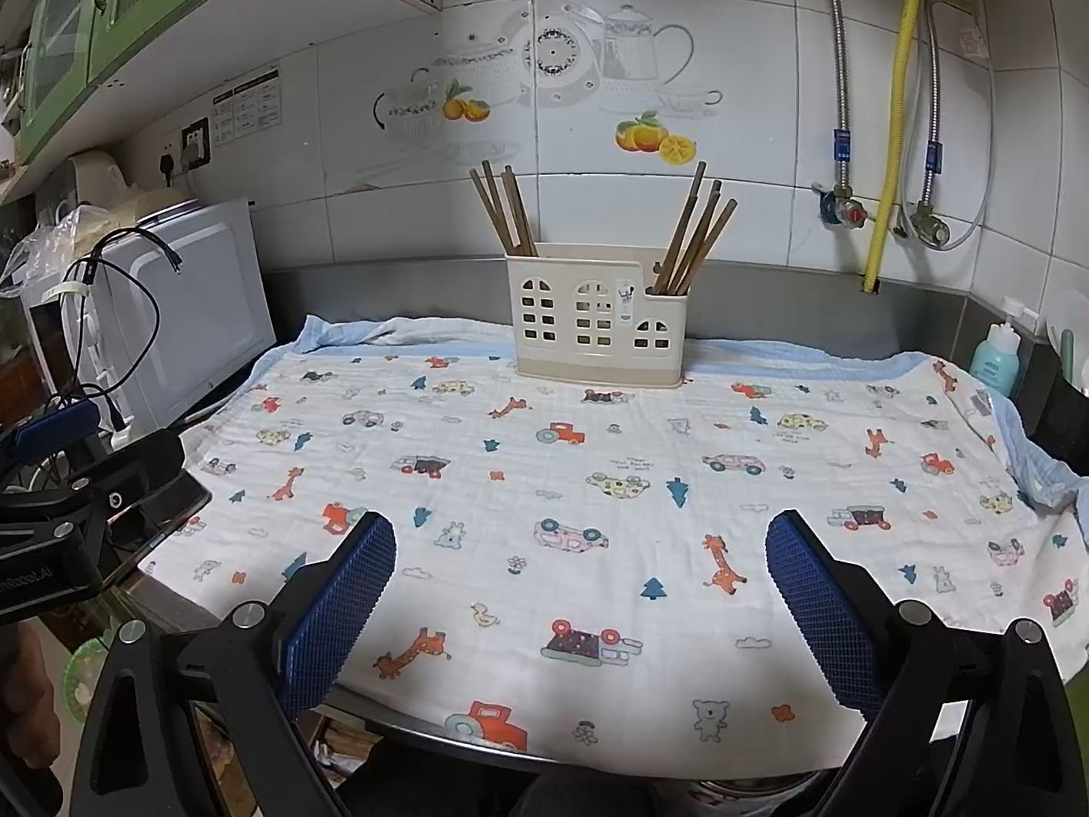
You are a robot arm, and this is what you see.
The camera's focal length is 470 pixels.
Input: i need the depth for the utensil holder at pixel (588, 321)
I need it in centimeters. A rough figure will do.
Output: about 50 cm
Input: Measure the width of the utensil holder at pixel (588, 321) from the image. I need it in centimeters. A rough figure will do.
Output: about 19 cm
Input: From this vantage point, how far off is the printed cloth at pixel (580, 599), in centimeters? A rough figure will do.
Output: about 28 cm
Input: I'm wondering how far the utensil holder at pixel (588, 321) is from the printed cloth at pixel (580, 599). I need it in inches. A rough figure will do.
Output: about 12 in
